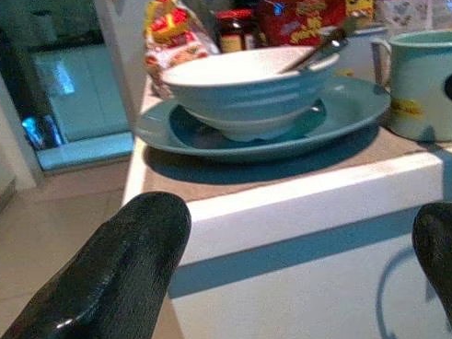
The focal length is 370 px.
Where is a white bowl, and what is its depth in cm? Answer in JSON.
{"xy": [234, 91], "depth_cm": 27.2}
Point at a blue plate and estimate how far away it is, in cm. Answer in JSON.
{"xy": [351, 105], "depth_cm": 35.5}
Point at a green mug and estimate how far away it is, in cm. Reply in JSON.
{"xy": [424, 56], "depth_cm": 28.0}
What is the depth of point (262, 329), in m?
0.329
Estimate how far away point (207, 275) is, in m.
0.287
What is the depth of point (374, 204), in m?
0.275
